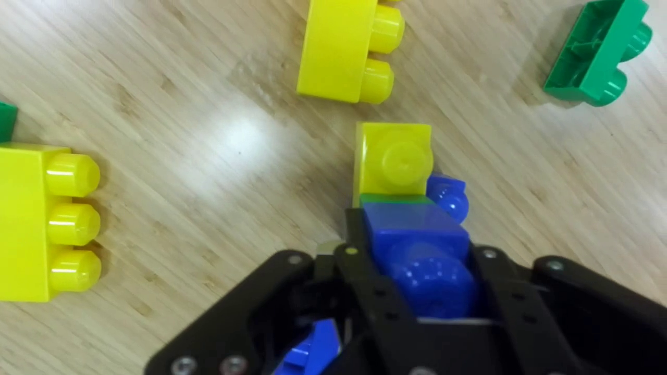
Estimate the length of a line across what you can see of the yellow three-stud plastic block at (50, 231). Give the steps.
Physical size ~ 9.5 cm
Edges: (50, 146), (50, 299)
Size in the image = 299 - 146 = 153 px
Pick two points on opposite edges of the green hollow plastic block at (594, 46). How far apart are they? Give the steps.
Physical size ~ 3.8 cm
Edges: (570, 34), (623, 61)
Size in the image = sqrt((623 - 570)**2 + (61 - 34)**2) = 59 px
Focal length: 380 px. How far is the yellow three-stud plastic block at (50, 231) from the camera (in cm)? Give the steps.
Depth = focal length * physical size / size in the image = 380 * 9.5 / 153 = 23.6 cm
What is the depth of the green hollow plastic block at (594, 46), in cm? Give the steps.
Depth = focal length * physical size / size in the image = 380 * 3.8 / 59 = 24.5 cm
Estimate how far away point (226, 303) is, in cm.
9.8
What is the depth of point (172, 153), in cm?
25.4
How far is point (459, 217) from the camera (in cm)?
21.9
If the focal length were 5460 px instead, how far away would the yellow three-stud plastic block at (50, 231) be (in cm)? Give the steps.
Depth = focal length * physical size / size in the image = 5460 * 9.5 / 153 = 339.0 cm
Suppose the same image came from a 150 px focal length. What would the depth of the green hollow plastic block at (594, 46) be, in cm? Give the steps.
Depth = focal length * physical size / size in the image = 150 * 3.8 / 59 = 9.7 cm
